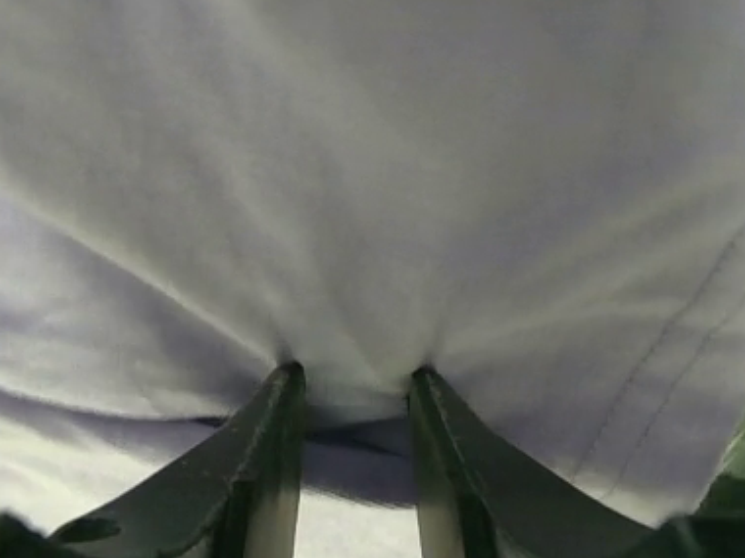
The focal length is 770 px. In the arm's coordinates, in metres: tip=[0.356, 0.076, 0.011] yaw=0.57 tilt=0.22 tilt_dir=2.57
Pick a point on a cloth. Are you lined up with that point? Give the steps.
Cloth: at (130, 108)
Spot straight below the gripper: (353, 388)
Error right in the picture ≈ -0.032 m
Error up in the picture ≈ 0.057 m
Picture right, in the arm's axes = (cos(yaw), sin(yaw)) = (cos(0.57), sin(0.57)) = (0.842, 0.540)
Picture up, in the arm's axes = (-sin(yaw), cos(yaw)) = (-0.540, 0.842)
Move = error right × picture right + error up × picture up = -0.032 × (0.842, 0.540) + 0.057 × (-0.540, 0.842) = (-0.058, 0.031) m
New position = tip + move = (0.356, 0.076) + (-0.058, 0.031) = (0.298, 0.107) m
Length of the move = √((-0.058)² + 0.031²) = 0.066 m
Lined up (within 0.02 m)? 0.066 ≥ 0.02, so no
